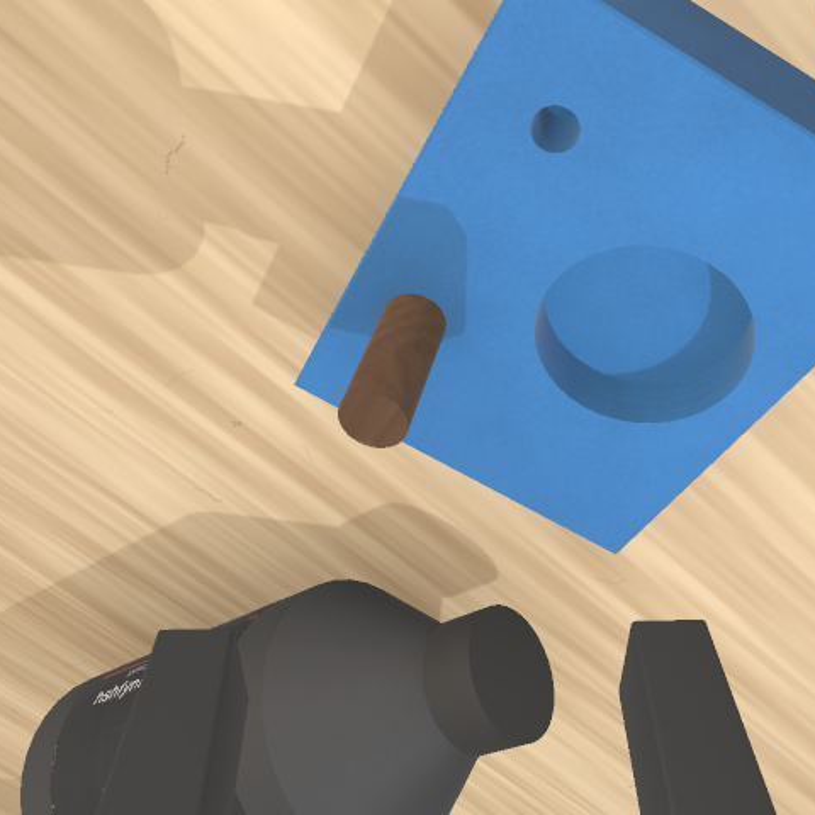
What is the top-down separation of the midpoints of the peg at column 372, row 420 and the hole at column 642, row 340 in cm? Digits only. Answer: 4
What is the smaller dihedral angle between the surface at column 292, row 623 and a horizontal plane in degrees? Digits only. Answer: 84
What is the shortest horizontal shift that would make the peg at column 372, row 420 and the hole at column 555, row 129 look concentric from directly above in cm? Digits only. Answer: 4
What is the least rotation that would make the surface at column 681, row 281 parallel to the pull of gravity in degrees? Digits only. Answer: 90
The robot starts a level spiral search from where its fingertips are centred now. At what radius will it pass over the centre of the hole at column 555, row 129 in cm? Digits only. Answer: 4
